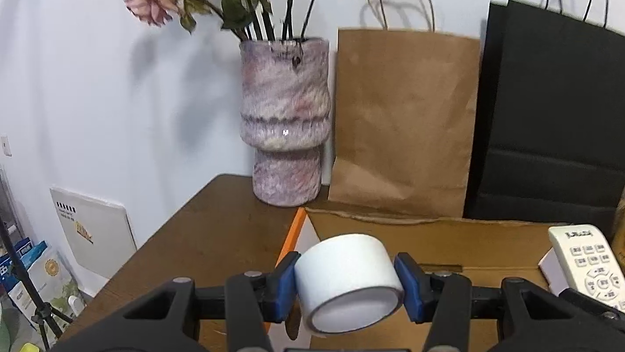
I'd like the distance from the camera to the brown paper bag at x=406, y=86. It's 438 millimetres away.
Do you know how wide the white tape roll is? My estimate is 38 millimetres.
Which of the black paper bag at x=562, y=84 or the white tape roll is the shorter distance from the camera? That's the white tape roll.
